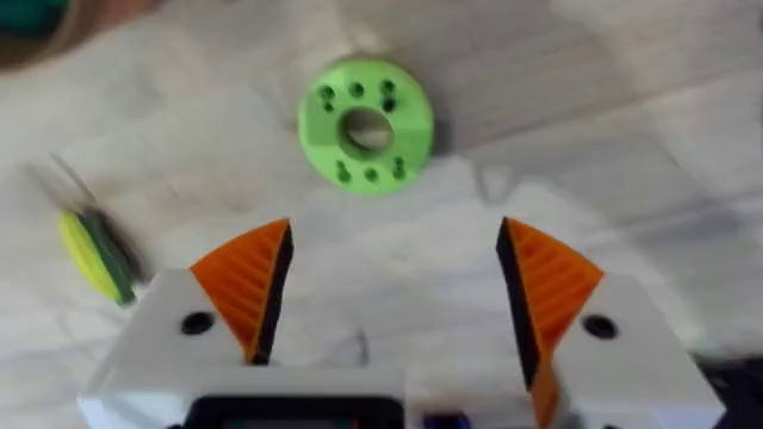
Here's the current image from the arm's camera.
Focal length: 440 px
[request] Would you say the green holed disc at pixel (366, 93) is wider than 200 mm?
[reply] no
